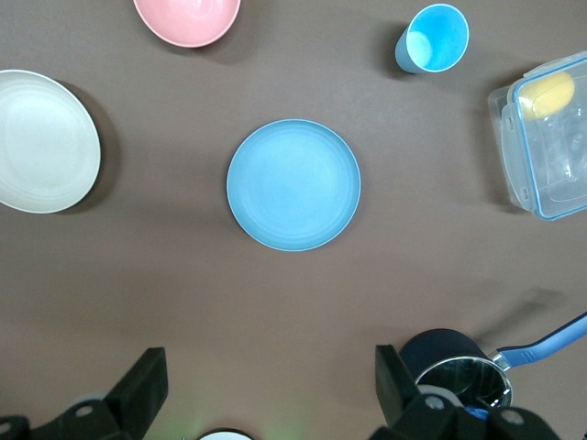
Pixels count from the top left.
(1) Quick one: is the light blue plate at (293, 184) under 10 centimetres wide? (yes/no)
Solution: no
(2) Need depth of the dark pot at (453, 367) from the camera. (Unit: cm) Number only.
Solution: 59.4
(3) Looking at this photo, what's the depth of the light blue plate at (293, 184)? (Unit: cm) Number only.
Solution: 55.0
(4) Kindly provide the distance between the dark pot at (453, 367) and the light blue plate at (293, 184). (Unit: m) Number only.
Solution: 0.407
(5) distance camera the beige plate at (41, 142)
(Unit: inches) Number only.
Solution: 19.9
